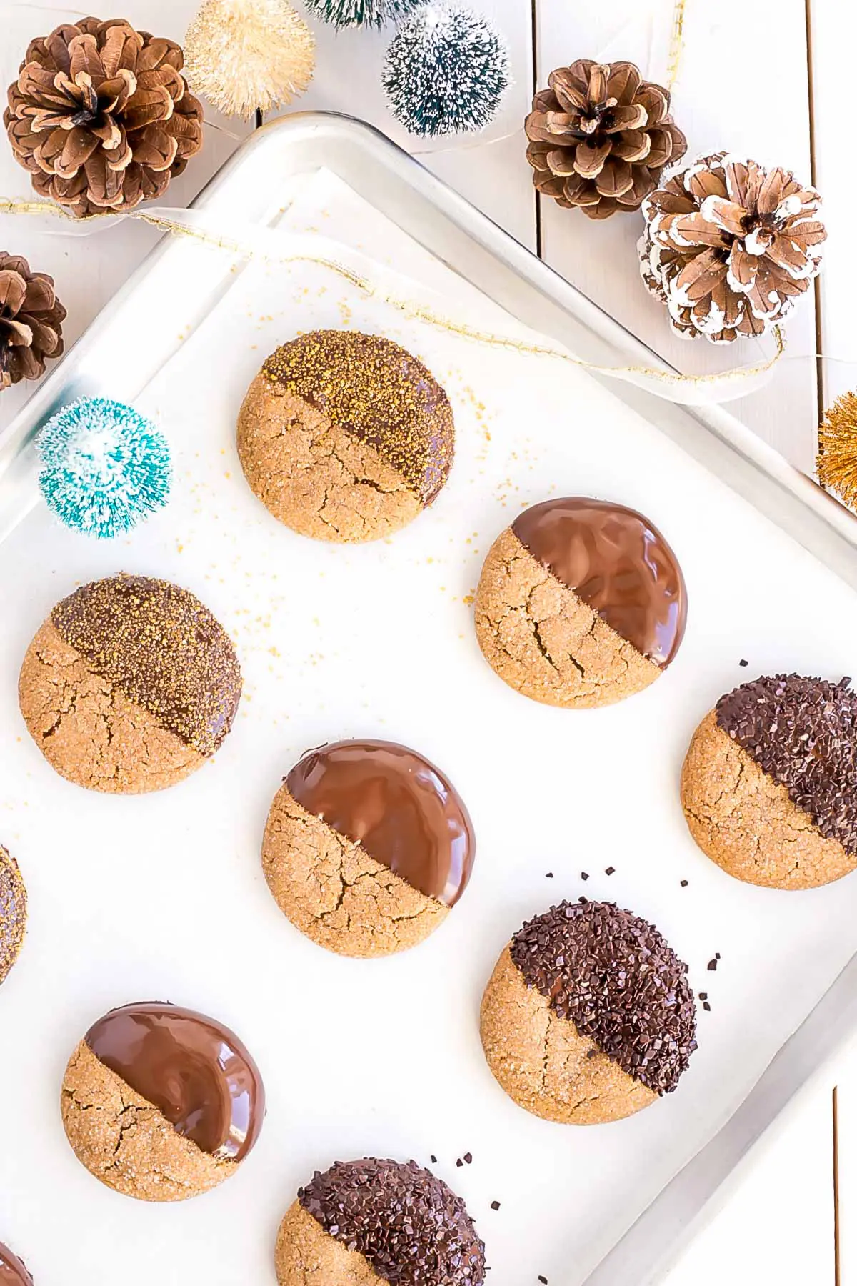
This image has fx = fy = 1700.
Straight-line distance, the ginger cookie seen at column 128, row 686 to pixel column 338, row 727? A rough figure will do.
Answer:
2 inches.
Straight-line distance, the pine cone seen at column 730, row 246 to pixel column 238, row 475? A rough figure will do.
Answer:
5 inches.
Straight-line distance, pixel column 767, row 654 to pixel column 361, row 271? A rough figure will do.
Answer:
6 inches.
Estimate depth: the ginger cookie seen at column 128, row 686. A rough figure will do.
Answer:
17 inches.
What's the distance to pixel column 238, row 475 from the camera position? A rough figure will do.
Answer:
17 inches.
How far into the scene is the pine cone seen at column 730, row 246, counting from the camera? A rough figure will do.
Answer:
17 inches.
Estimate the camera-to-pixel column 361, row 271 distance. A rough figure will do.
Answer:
17 inches.
